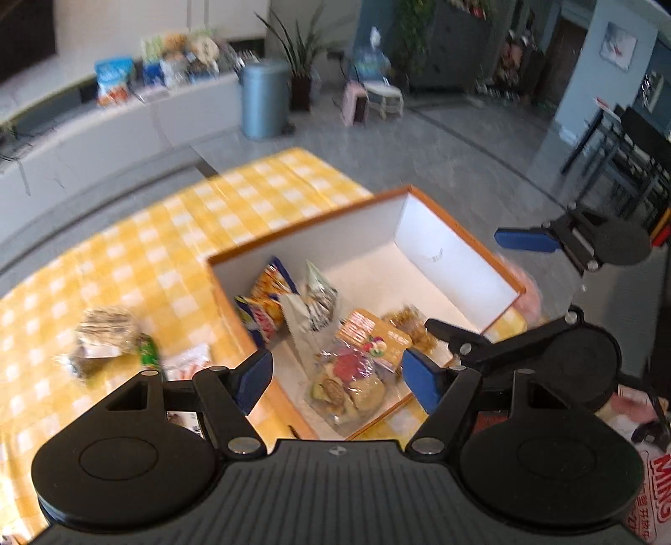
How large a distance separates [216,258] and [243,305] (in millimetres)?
55

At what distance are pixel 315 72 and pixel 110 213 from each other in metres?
1.471

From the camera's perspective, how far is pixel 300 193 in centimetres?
53.9

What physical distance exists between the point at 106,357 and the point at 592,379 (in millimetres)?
411

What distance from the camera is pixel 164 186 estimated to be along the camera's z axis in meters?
1.158

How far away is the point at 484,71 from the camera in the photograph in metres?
2.898

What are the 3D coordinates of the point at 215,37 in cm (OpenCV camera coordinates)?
(-65.1, -131.0, 120.3)

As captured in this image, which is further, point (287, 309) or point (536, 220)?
point (536, 220)

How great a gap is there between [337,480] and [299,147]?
156.3cm

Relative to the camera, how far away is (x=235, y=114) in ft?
4.640

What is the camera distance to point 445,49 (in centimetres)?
202.0

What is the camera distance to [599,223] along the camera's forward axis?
146 mm

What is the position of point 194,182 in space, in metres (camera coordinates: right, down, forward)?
(-0.604, -0.416, 1.186)

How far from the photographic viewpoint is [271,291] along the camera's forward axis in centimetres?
32.8

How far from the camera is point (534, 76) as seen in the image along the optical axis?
3411 millimetres

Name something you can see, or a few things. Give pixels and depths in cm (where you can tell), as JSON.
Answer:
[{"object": "red-lettered bag", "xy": [654, 499]}, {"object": "silvery crumpled pack", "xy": [103, 340], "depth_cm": 27.3}, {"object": "orange carton", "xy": [369, 336], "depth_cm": 29.5}, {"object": "grey-green pouch", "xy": [315, 302], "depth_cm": 32.0}, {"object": "open box", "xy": [310, 229], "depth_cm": 34.5}, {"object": "pale pack", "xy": [189, 361], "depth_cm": 31.5}]

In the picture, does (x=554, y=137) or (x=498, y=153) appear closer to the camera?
(x=498, y=153)

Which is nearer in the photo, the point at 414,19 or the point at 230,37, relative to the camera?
the point at 230,37
